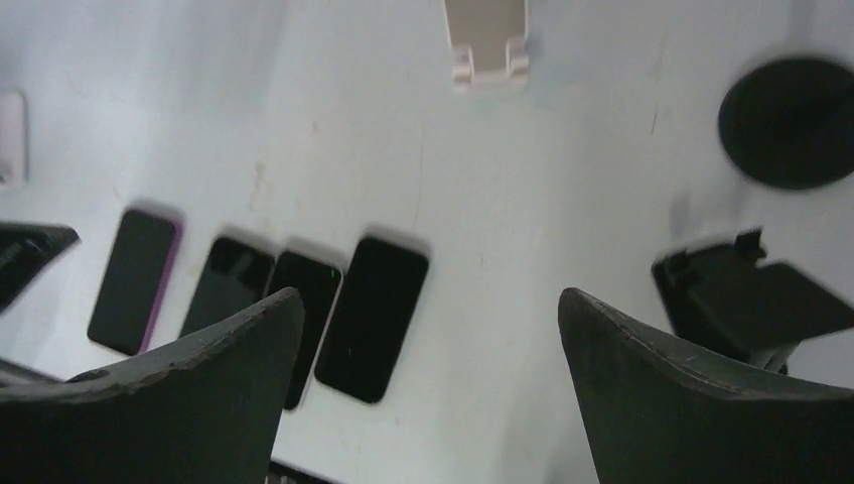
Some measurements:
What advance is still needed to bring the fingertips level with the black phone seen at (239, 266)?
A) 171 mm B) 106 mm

A

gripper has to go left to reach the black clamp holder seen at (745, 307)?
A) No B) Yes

A

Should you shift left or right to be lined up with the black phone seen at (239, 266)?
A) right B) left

B

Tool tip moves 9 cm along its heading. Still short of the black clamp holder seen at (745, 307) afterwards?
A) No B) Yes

A

